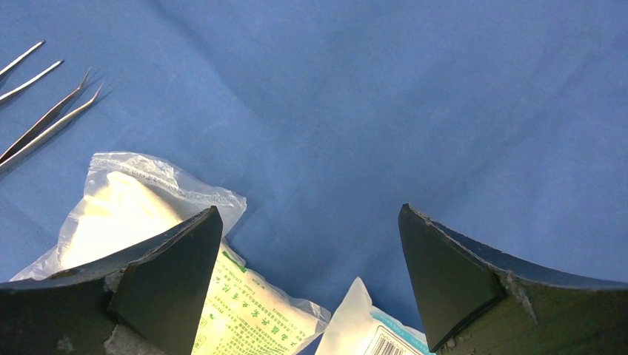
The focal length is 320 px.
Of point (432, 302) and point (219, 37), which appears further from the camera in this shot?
point (219, 37)

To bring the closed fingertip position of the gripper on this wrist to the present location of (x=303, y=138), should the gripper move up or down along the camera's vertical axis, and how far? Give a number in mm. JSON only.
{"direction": "up", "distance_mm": 44}

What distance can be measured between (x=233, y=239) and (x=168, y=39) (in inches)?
5.51

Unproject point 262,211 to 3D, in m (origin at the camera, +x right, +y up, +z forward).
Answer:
(-0.035, -0.023, 0.222)

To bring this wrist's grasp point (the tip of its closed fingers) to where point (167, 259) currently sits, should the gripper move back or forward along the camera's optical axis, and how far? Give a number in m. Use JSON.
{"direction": "back", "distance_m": 0.055}

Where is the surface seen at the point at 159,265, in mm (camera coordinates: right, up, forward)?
(-43, -25, 90)

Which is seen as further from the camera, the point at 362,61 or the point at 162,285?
the point at 362,61

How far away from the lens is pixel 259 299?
199 mm

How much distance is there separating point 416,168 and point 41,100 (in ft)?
0.833

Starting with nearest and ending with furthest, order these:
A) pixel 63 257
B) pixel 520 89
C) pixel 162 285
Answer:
pixel 162 285
pixel 63 257
pixel 520 89

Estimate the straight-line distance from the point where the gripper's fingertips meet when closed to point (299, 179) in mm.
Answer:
76

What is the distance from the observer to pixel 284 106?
21.9 centimetres

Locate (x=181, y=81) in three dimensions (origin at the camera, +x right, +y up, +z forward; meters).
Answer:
(-0.087, 0.064, 0.211)

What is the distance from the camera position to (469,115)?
9.23 inches

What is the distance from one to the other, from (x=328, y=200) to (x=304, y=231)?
28 mm

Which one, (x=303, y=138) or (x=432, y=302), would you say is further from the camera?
(x=303, y=138)

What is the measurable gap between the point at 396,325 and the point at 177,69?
220 millimetres

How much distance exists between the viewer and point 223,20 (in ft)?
0.693

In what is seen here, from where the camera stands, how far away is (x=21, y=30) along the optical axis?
0.199 m

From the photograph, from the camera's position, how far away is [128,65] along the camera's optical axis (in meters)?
0.207

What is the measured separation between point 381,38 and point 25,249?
0.909 feet

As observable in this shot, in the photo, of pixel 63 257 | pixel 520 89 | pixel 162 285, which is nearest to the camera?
pixel 162 285

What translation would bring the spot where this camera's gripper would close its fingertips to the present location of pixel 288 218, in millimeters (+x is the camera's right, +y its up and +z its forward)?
(-15, -11, 75)

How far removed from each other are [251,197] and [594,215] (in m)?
0.268

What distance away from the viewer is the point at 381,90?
0.226m

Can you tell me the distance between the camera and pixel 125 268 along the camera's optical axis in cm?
7.7

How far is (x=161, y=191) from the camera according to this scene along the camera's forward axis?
202 mm
